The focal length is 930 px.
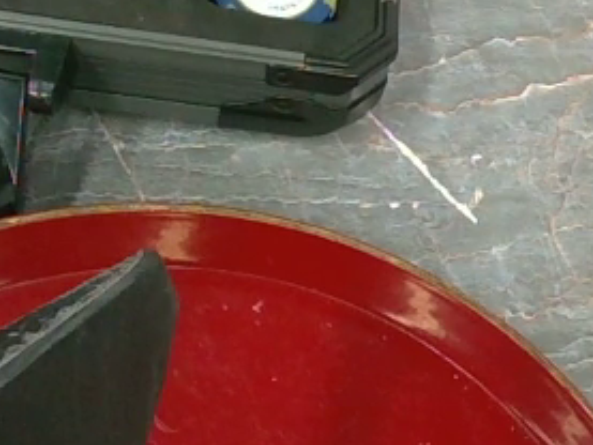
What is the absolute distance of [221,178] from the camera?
0.988ft

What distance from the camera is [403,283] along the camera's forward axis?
0.889 ft

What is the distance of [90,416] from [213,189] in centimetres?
18.2

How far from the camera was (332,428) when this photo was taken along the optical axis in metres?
0.27

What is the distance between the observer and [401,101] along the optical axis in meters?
0.32

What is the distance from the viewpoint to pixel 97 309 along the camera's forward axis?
12.3cm

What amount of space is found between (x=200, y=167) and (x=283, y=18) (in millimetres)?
60

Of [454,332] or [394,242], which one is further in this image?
[394,242]

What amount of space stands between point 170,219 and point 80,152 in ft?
0.16

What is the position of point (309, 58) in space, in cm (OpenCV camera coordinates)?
(0.4, -4.6, 26.1)

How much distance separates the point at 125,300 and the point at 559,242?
205 millimetres

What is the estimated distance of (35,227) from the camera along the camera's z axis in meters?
0.26

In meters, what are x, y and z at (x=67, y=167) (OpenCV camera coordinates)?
(-0.069, -0.017, 0.298)

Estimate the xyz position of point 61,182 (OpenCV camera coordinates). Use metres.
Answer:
(-0.070, -0.013, 0.295)

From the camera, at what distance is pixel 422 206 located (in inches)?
11.97

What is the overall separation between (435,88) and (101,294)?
21.6cm

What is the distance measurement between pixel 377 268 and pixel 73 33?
4.16 inches

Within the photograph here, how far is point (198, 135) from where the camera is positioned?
306 millimetres

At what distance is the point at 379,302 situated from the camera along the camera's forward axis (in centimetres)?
27.9
